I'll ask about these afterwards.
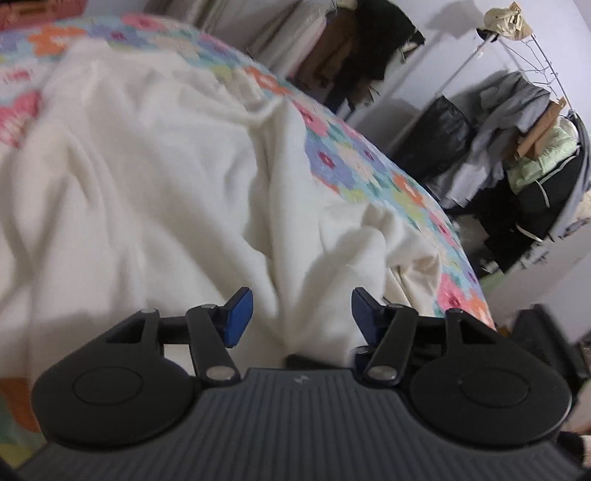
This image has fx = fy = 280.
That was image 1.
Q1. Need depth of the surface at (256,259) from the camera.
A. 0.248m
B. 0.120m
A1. A. 0.248m

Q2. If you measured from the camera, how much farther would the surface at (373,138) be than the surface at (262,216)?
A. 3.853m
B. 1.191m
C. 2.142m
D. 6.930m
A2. B. 1.191m

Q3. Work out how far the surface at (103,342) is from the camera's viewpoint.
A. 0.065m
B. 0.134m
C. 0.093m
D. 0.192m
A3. A. 0.065m

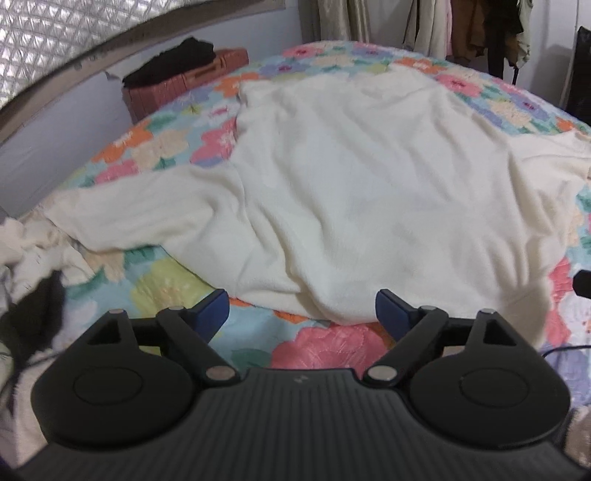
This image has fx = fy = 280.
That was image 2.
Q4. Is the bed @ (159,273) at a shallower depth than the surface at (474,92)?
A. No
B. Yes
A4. B. Yes

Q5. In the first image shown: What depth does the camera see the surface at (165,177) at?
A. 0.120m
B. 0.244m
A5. B. 0.244m

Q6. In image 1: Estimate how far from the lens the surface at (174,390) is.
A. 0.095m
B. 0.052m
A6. B. 0.052m

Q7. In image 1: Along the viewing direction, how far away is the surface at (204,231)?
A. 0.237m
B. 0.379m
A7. A. 0.237m

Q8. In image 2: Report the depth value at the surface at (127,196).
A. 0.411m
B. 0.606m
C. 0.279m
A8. A. 0.411m

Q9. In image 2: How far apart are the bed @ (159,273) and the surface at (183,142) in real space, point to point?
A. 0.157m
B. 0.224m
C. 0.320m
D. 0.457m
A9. C. 0.320m

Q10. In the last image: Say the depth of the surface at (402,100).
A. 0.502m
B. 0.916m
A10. A. 0.502m

